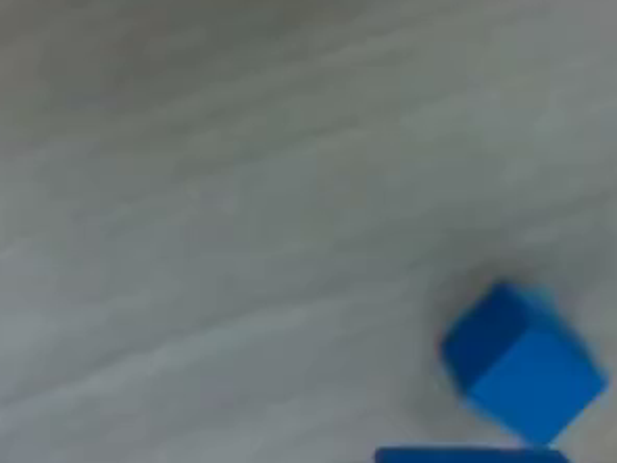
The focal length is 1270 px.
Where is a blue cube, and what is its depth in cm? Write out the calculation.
Pixel: (522, 368)
Opposite edges: (468, 311), (574, 417)
Size in pixels = sqrt((574 - 468)^2 + (417 - 311)^2) = 150 px
Real size ≈ 3.5 cm
Distance = focal length * real size / size in pixels = 1270 * 3.5 / 150 = 29.6 cm
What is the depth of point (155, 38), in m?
0.289
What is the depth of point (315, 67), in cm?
29.3
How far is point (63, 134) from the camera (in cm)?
29.6
